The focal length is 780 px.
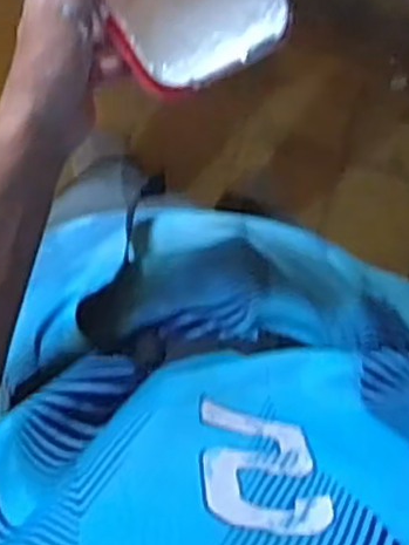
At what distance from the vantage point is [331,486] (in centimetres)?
35.3

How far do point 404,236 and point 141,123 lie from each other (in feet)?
1.934

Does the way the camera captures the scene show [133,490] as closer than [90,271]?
Yes

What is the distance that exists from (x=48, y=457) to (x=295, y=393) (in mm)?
127

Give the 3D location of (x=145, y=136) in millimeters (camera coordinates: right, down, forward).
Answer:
(-115, -267, 1542)

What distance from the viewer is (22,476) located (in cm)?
38.4

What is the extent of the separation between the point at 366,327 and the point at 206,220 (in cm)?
16.8

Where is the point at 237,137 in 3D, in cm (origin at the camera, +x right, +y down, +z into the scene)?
(6.3, -26.6, 154.0)

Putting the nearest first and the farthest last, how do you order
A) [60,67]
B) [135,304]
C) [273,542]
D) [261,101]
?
[273,542] → [60,67] → [135,304] → [261,101]

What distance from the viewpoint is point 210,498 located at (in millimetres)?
334

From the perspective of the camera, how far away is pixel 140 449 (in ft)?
1.173

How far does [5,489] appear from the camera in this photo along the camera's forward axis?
37.4cm

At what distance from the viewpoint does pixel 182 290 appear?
0.535 meters

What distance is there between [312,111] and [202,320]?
1.096 meters

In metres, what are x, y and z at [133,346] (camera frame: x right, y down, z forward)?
(-0.042, 0.042, 0.503)

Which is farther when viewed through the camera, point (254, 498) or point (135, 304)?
point (135, 304)

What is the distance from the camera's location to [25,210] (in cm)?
44.7

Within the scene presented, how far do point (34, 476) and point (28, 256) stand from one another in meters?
0.126

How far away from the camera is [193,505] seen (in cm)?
32.7

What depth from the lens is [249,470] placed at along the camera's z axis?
362 mm

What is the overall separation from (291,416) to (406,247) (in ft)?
4.129

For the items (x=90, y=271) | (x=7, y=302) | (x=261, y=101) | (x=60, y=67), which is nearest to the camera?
(x=60, y=67)

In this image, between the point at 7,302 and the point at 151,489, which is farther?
the point at 7,302
